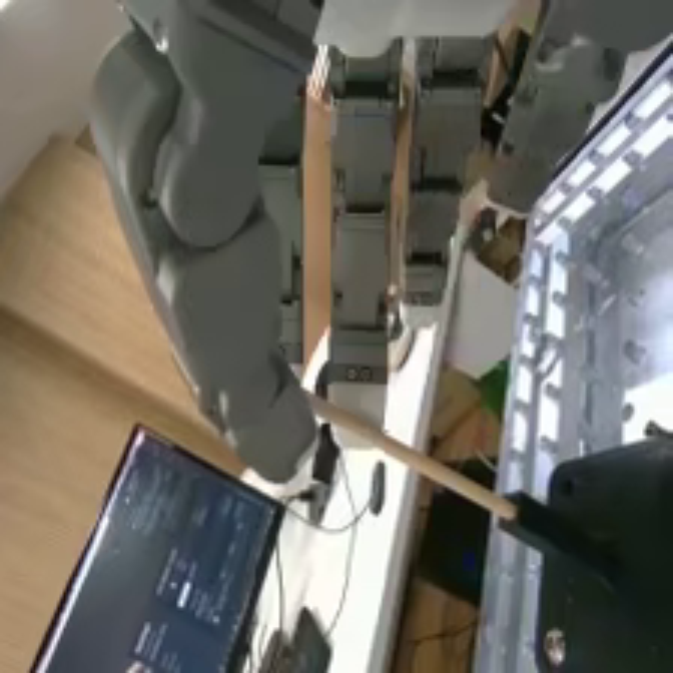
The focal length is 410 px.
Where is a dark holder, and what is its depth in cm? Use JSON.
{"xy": [605, 536], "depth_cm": 16.4}
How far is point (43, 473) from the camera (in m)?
2.25
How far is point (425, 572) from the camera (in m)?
0.90
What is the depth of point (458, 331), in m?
0.67
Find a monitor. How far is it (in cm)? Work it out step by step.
Location: (172, 572)
Endpoints: (89, 550), (249, 619)
Apparent size = sqrt((249 - 89)^2 + (619 - 550)^2) = 174 px
Real size ≈ 31.4 cm
Depth = focal length * real size / apparent size = 410 * 31.4 / 174 = 74.0 cm
